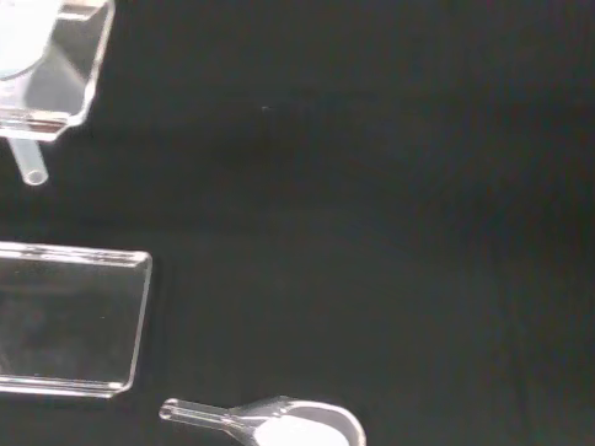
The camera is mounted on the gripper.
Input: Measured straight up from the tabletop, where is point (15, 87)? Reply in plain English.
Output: Measured up from the tabletop, point (15, 87) is at 18.3 centimeters.
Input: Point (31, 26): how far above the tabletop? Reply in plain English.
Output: Measured up from the tabletop, point (31, 26) is at 20.5 centimeters.
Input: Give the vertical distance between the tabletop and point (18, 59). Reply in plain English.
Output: Measured up from the tabletop, point (18, 59) is at 19.2 centimeters.
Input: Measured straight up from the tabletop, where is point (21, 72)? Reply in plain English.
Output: Relative to the tabletop, the height of point (21, 72) is 18.5 centimeters.
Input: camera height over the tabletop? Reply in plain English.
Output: The lens's height over the tabletop is 36.5 centimeters.
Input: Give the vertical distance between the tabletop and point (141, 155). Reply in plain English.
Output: Measured up from the tabletop, point (141, 155) is at 0.0 centimeters.
